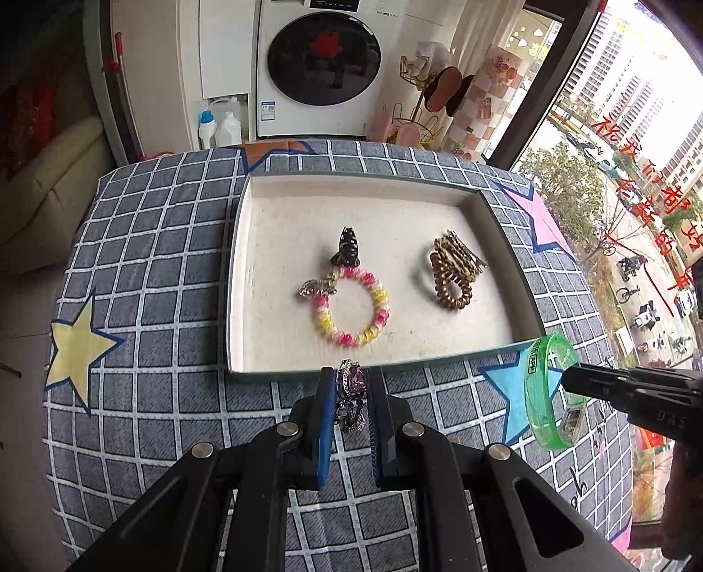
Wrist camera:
* **the point at column 217, row 197 range from camera:** 293 millimeters
* **the point at column 125, row 205 camera range:** 266 millimeters
* **dist the point at column 217, row 197 to the point at column 312, row 520:** 340 millimeters
* **depth of the point at column 177, row 98:** 695 millimeters
* **the point at column 177, row 98–the point at column 340, row 450 distance:** 1150 millimeters
